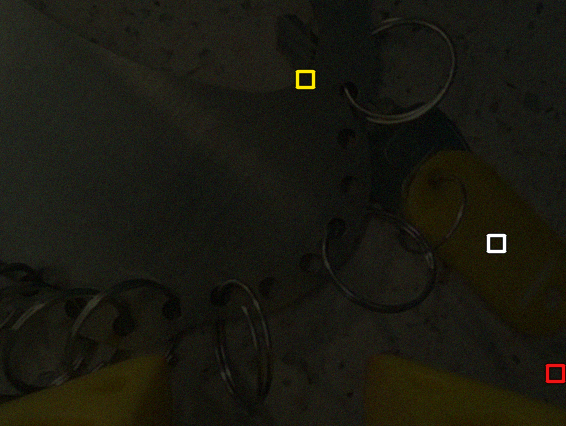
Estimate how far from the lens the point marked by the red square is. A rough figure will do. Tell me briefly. Looks like 0.13 m.
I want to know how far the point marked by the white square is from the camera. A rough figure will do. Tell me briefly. Somewhere near 0.12 m.
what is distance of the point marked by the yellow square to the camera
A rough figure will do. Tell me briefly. Looks like 0.12 m.
